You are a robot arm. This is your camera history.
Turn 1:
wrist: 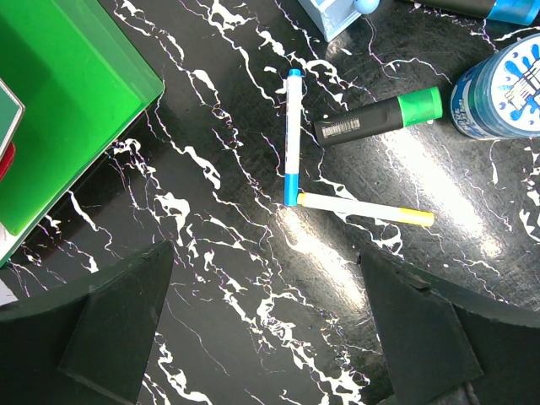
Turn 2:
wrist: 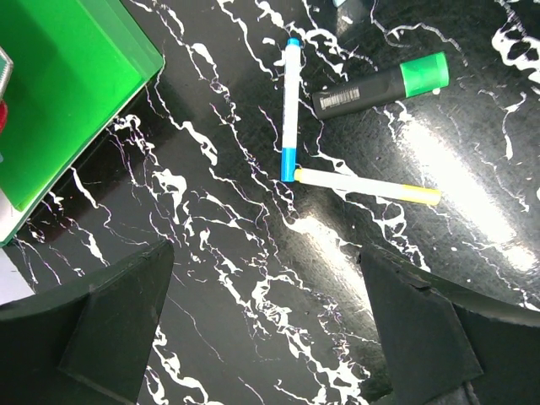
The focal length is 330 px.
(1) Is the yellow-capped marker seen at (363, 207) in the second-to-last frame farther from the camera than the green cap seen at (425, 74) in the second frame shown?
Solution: yes
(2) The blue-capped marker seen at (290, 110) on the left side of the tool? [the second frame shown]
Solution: no
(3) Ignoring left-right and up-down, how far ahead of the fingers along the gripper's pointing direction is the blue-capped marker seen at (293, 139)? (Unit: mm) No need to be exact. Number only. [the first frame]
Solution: 159
